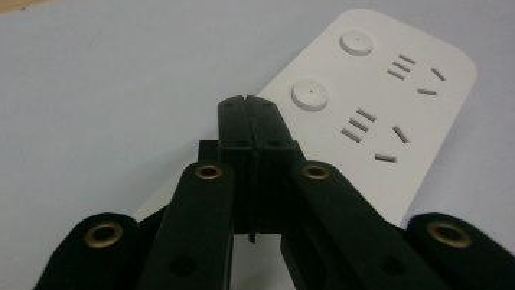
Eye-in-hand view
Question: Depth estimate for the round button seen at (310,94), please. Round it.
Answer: 0.13 m

